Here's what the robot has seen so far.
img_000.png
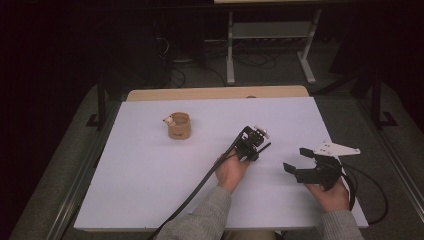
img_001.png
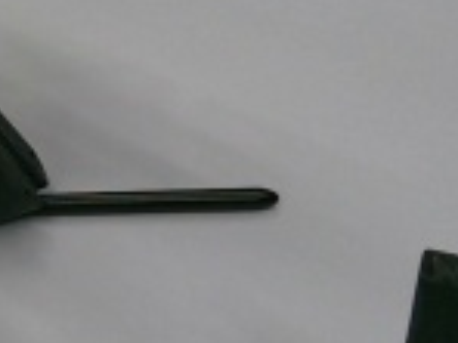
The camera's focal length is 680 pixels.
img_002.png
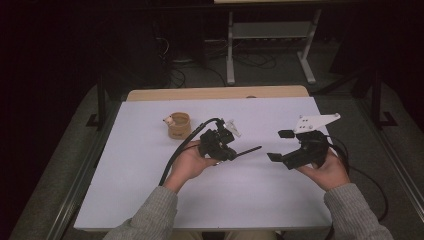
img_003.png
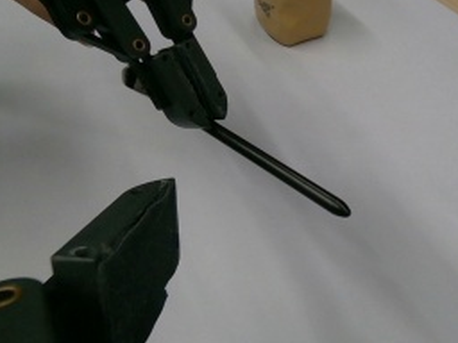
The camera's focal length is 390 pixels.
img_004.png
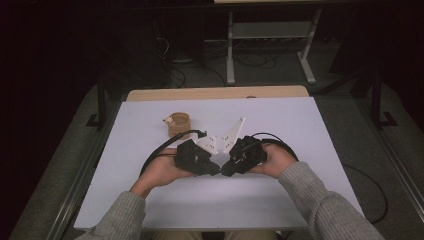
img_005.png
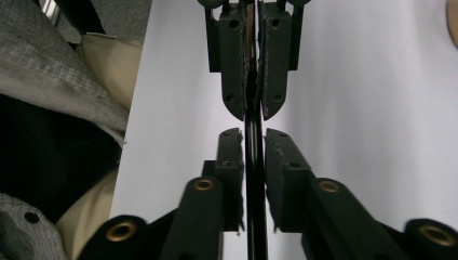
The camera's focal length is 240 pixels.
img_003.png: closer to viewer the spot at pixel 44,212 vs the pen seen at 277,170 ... The pen seen at 277,170.
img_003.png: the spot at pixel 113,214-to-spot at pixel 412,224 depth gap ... 178 mm.
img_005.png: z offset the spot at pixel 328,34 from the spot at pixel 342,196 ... 170 mm.
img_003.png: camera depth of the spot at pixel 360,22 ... 408 mm.
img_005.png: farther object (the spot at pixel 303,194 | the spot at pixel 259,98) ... The spot at pixel 259,98.
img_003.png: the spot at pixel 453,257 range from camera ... 239 mm.
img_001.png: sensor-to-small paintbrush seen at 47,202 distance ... 223 mm.
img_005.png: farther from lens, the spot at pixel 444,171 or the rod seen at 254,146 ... The spot at pixel 444,171.
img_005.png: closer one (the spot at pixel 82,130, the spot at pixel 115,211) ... The spot at pixel 115,211.
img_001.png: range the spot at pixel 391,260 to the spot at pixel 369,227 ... 14 mm.
